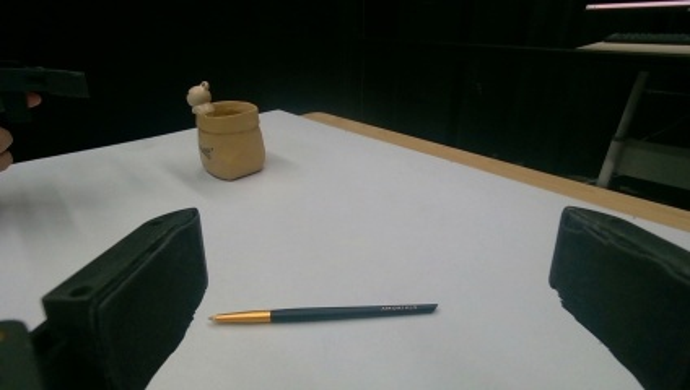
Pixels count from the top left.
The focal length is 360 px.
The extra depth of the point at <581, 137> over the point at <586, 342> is 1.64 m.
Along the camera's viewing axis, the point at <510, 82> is 1.78 m out.
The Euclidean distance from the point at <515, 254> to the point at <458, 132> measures 1.36 m.
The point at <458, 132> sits 1.57 m from the camera.
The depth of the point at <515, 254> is 0.29 m.
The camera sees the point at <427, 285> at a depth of 0.26 m.
